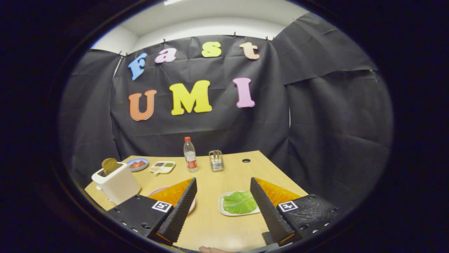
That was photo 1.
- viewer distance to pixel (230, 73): 897 mm
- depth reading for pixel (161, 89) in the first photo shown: 830 mm
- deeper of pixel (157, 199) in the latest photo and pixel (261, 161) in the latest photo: pixel (261, 161) in the latest photo
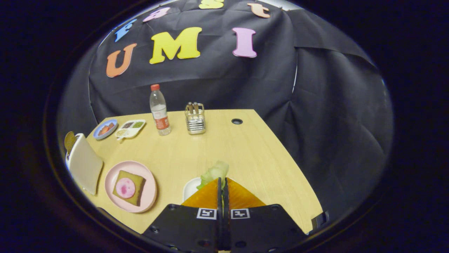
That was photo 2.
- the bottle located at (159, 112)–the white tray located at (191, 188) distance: 319 mm
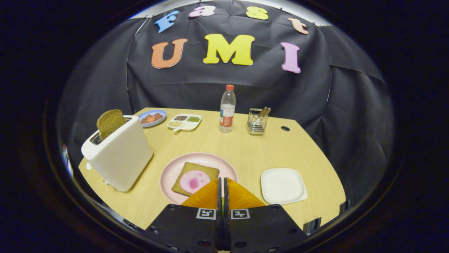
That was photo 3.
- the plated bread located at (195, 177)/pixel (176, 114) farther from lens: pixel (176, 114)
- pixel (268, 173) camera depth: 300 mm
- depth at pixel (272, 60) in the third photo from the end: 844 mm
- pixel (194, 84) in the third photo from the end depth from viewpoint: 873 mm
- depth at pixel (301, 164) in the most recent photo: 333 mm
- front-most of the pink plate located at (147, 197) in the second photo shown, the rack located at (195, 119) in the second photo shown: the pink plate
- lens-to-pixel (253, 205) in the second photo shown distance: 75 mm
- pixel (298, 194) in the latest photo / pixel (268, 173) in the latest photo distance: 129 mm
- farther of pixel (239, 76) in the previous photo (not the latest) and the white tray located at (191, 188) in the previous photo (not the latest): pixel (239, 76) in the previous photo (not the latest)
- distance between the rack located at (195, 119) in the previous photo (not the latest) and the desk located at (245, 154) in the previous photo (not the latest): 238 mm
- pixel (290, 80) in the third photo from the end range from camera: 778 mm
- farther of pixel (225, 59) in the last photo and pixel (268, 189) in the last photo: pixel (225, 59) in the last photo
